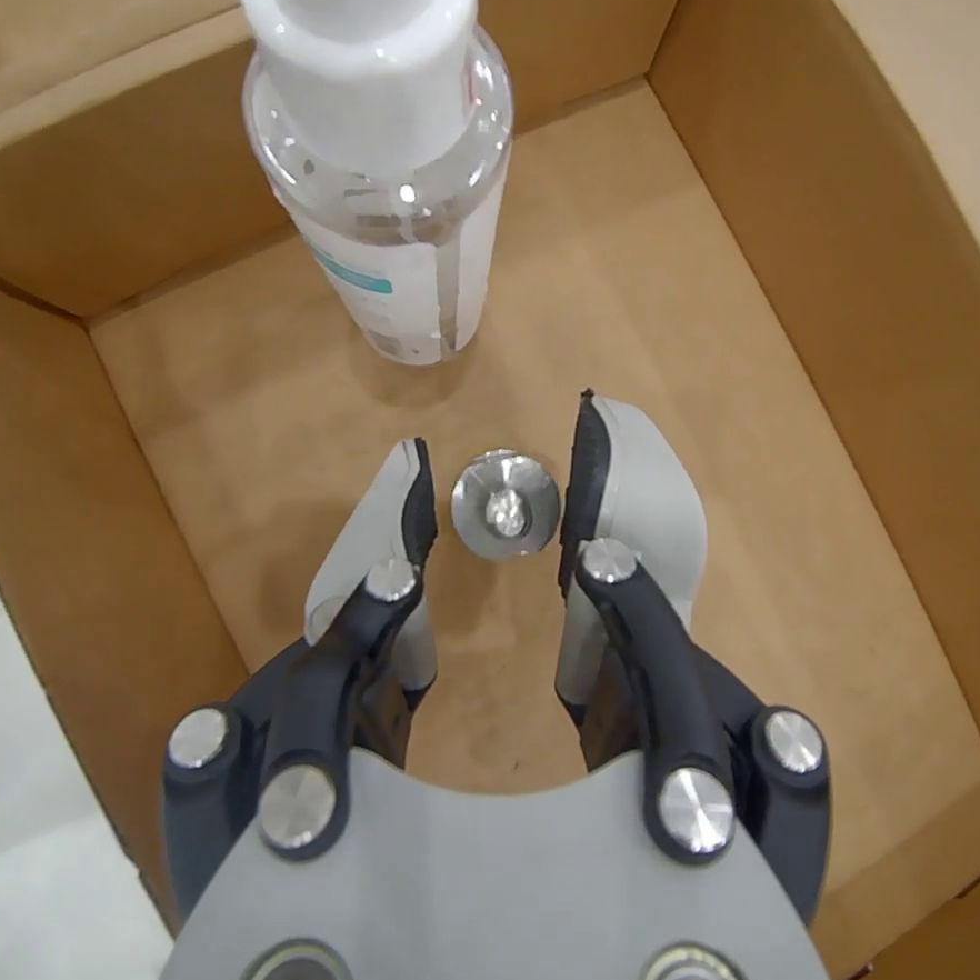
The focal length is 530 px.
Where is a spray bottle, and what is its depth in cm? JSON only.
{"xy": [378, 107], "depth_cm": 6.1}
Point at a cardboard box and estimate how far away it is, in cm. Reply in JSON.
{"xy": [847, 196], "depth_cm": 13.9}
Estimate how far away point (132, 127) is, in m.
0.110
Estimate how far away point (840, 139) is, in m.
0.133
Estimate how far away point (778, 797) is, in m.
0.062
